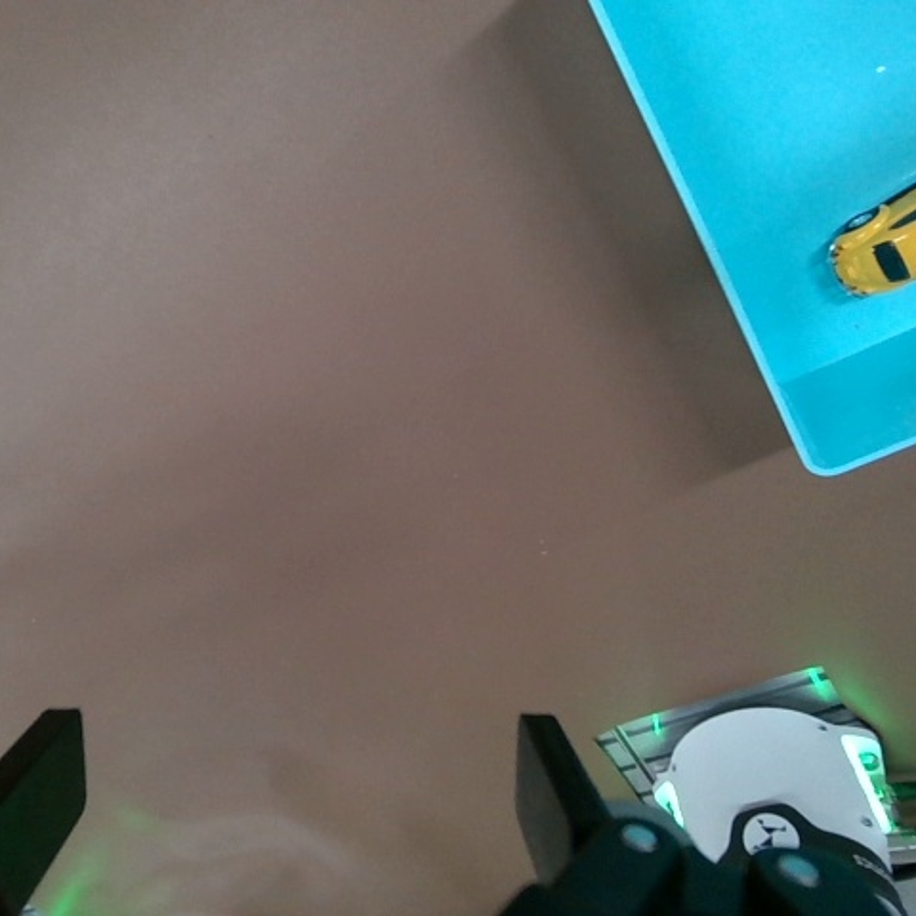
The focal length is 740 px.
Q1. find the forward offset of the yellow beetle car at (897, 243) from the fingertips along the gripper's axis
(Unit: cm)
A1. 25.4

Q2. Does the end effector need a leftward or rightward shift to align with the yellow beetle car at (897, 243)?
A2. right

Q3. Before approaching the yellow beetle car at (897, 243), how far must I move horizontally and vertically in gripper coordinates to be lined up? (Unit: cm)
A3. 31.0 to the right / 15.1 up

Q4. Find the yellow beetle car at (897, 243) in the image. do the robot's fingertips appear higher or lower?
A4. lower

